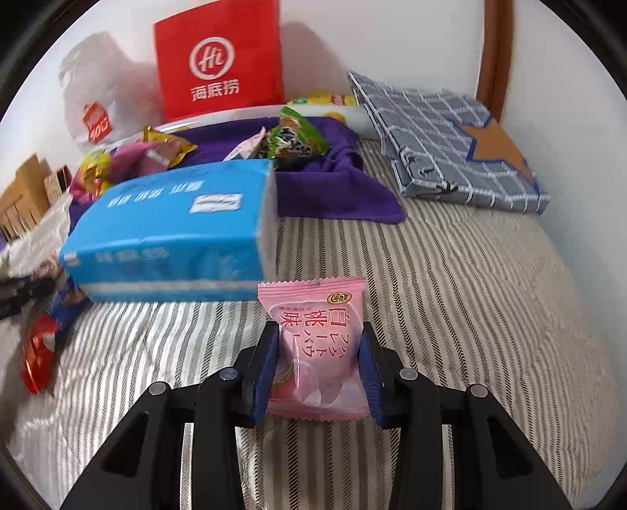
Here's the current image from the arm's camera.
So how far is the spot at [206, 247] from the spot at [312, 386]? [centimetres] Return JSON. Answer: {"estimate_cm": 7.8}
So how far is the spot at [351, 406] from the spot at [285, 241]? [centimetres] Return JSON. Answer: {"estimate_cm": 12.6}
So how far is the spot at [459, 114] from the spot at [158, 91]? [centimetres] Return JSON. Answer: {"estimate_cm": 60.2}
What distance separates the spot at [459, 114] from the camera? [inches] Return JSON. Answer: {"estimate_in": 12.3}
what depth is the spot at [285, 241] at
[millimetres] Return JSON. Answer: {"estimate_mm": 182}
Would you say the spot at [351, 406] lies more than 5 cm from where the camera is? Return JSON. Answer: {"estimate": true}
